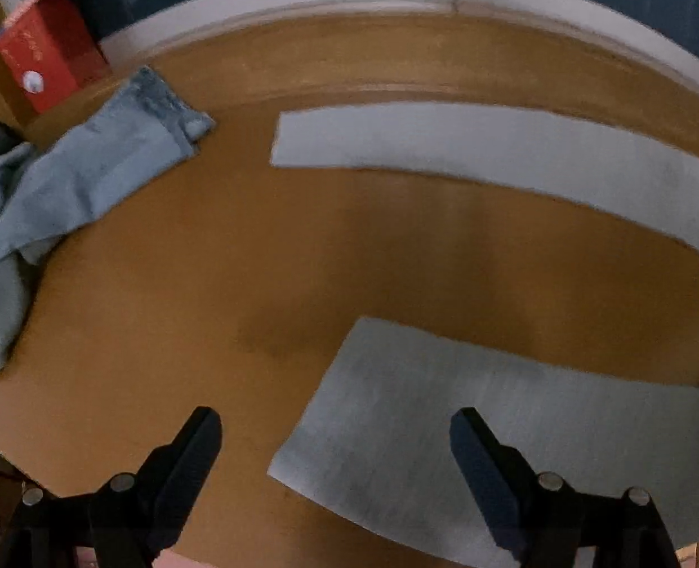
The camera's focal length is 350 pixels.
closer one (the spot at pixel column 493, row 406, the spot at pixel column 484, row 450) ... the spot at pixel column 484, row 450
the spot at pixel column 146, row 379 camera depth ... 186 millimetres
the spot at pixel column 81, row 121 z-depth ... 312 millimetres
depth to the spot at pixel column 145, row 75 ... 284 millimetres
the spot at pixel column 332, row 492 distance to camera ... 145 millimetres
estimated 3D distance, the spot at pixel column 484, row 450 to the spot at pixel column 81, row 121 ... 520 millimetres
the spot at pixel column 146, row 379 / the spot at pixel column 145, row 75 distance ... 328 millimetres
